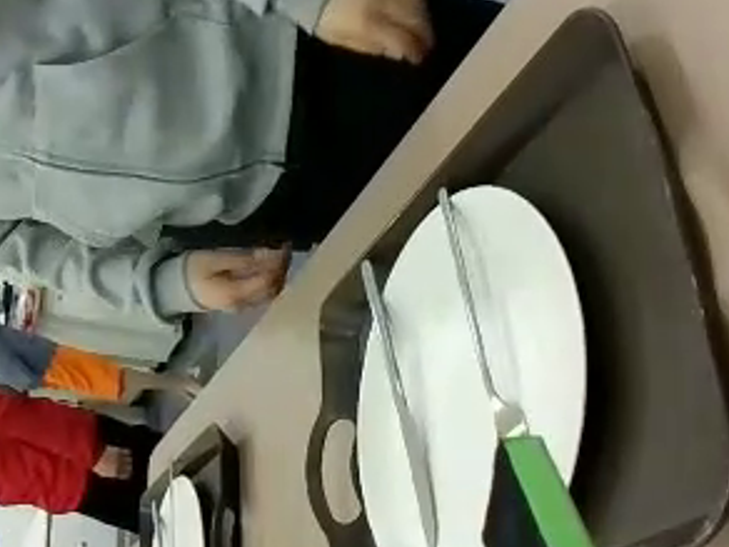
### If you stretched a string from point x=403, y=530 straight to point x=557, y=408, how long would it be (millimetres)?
Approx. 171 mm.

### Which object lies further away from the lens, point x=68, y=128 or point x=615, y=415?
Point x=68, y=128.

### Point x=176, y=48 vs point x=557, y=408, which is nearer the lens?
Point x=557, y=408.

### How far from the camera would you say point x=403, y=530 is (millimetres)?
Approx. 585 mm.

